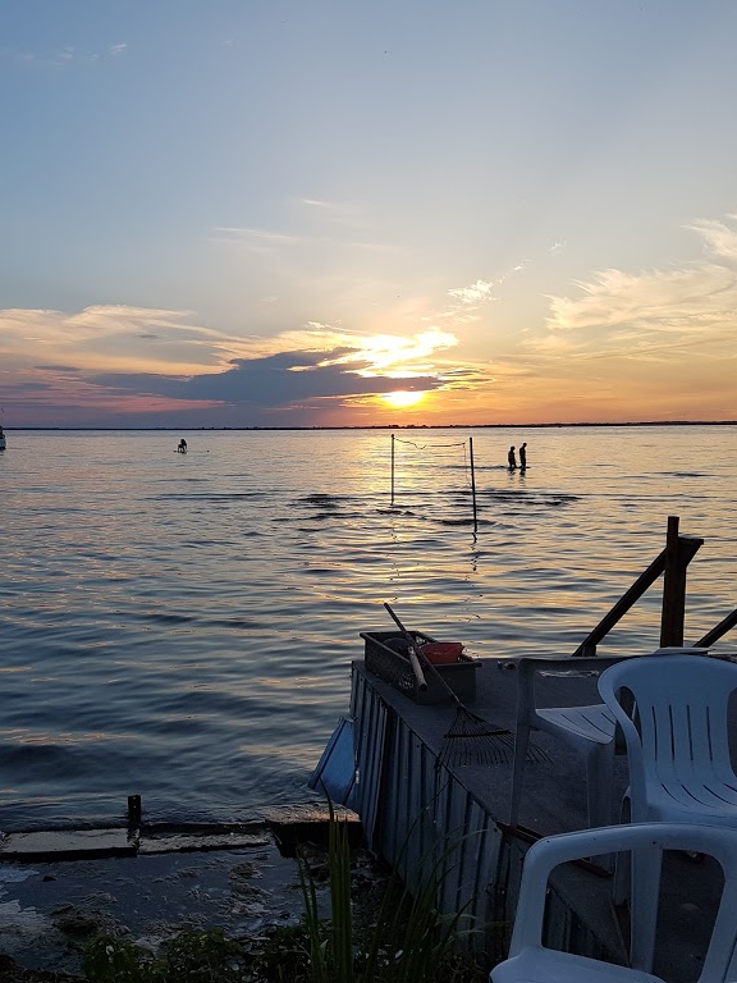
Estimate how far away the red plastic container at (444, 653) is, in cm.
733.6
